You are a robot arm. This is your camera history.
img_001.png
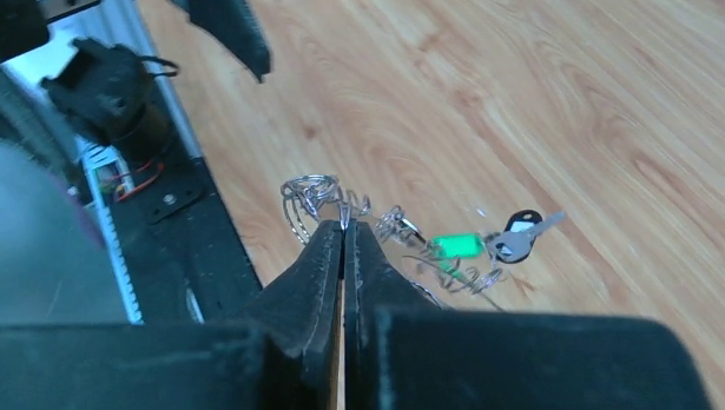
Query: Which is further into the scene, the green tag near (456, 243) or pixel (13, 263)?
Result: Pixel (13, 263)
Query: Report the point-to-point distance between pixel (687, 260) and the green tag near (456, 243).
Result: About 187 millimeters
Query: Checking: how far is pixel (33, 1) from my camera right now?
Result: About 193 millimeters
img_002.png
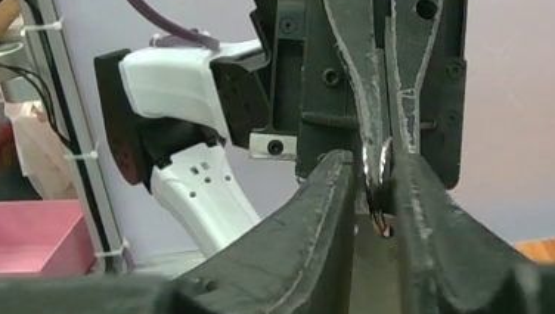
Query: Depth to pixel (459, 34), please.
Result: About 236 millimeters
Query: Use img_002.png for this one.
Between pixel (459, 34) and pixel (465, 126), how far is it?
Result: About 553 millimeters
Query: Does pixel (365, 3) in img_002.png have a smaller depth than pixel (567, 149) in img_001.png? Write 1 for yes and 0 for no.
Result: 1
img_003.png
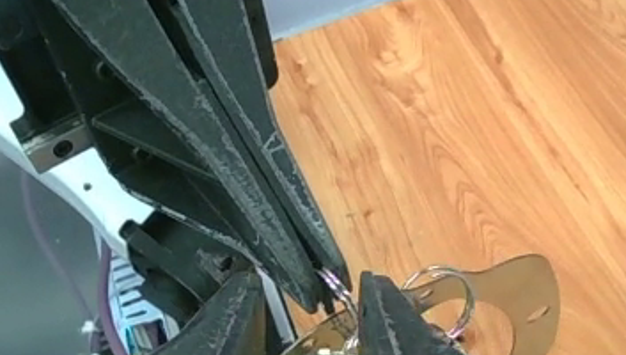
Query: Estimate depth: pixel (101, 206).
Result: About 470 millimeters
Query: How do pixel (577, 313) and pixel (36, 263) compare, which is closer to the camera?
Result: Pixel (577, 313)
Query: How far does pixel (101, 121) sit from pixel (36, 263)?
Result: About 474 millimeters
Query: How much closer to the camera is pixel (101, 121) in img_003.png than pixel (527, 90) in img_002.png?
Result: 533 millimeters
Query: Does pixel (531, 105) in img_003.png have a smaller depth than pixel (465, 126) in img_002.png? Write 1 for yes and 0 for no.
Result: 1
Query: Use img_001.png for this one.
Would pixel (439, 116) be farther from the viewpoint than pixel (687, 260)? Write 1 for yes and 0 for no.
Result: 1
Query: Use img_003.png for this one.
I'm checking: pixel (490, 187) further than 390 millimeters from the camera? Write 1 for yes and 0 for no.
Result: 1
